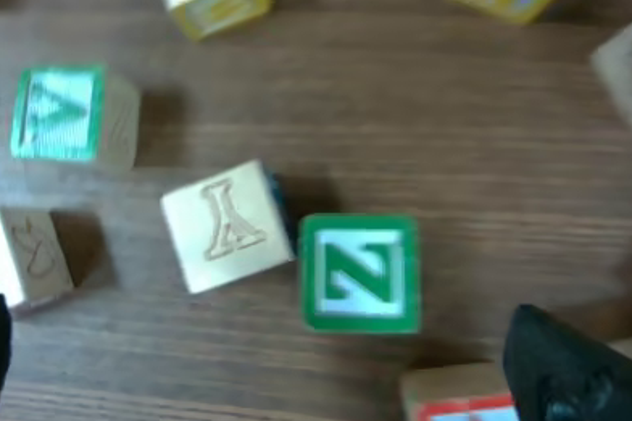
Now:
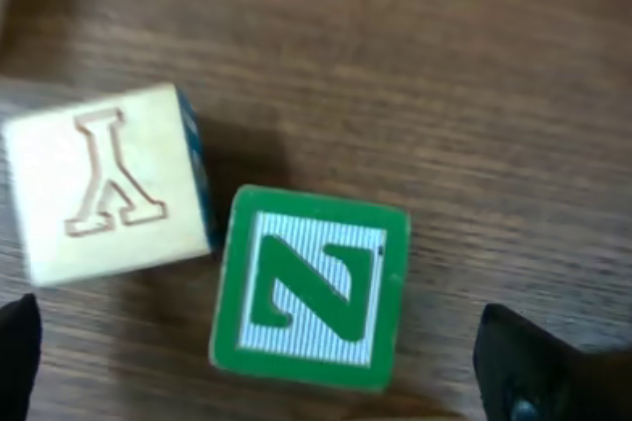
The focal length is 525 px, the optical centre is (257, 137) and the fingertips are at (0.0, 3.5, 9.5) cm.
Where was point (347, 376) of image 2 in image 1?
[390, 325]
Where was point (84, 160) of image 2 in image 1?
[211, 213]
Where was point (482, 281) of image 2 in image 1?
[493, 262]
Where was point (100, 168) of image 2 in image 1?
[221, 216]
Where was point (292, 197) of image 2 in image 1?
[338, 218]
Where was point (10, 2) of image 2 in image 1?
[141, 119]
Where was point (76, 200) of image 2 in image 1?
[209, 238]
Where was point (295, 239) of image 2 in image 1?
[344, 243]
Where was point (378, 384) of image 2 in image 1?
[410, 328]
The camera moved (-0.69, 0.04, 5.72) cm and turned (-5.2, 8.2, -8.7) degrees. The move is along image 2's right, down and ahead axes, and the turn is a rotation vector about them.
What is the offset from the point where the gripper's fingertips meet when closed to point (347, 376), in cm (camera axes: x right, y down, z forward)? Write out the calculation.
Match in image 1: (390, 325)
Lens distortion: small
Corrected for the turn = (390, 325) rotated by (5.2, -8.2, 8.7) degrees = (285, 281)
Shift in y = 281 - 376 = -95 px
Pixels from centre = 281 - 137 = 144 px
Depth = (focal length × move down - pixels from centre × move ahead) / shift = (525 × 0.04 - 144 × 5.72) / (-95) = (21 - 823.68) / (-95) = -802.68 / (-95) = 8.4 cm
Right of the camera = (x - centre x) × depth / focal length = (347 - 257) × 8.4 / 525 = 1.4 cm
Down from the camera = (y - centre y) × depth / focal length = (376 - 137) × 8.4 / 525 = 3.8 cm
Offset = (right, down, depth) - fingertips = (1.4, 3.8, 8.4) - (0.0, 3.5, 9.5) = (1.4, 0.3, -1.1) cm
Would closing now pinch that exact spot? yes
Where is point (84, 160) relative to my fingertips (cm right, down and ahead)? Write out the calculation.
Match in image 1: (211, 213)
Lens distortion: small
Corrected for the turn = (211, 213) rotated by (5.2, -8.2, 8.7) degrees = (127, 153)
Shift in x = 127 - 84 = 43 px
Pixels from centre = 127 - 257 = -130 px
Depth = (focal length × move right - pixels from centre × move ahead) / shift = (525 × (-0.69) - (-130) × 5.72) / 43 = (-362.25 - (-743.6)) / 43 = 381.35 / 43 = 8.9 cm
Right of the camera = (x - centre x) × depth / focal length = (84 - 257) × 8.9 / 525 = -2.9 cm
Down from the camera = (y - centre y) × depth / focal length = (160 - 137) × 8.9 / 525 = 0.4 cm
Offset = (right, down, depth) - fingertips = (-2.9, 0.4, 8.9) - (0.0, 3.5, 9.5) = (-2.9, -3.1, -0.6) cm
Would closing now pinch that exact spot? no
